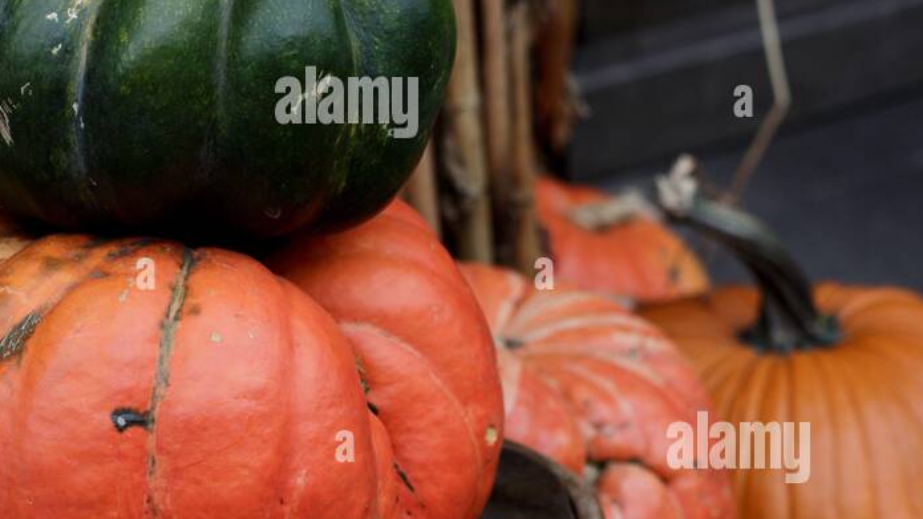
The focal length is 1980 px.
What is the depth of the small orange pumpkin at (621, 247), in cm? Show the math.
Edges: (542, 242), (706, 271)
Actual size ≈ 27.3 cm
Size in pixels = √((706 − 542)² + (271 − 242)²) = 167 px
Depth = focal length × actual size / size in pixels = 1980 × 27.3 / 167 = 323.7 cm
